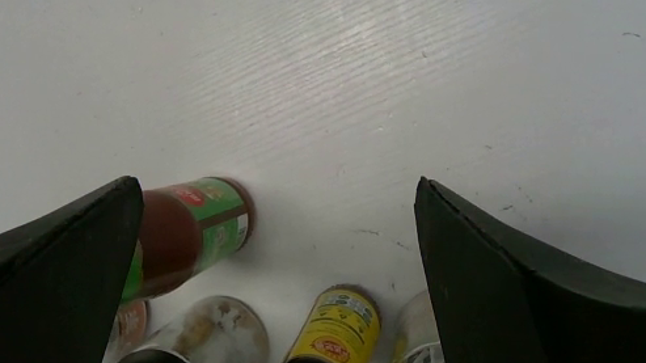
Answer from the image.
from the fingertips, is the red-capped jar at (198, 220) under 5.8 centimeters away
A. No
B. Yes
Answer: A
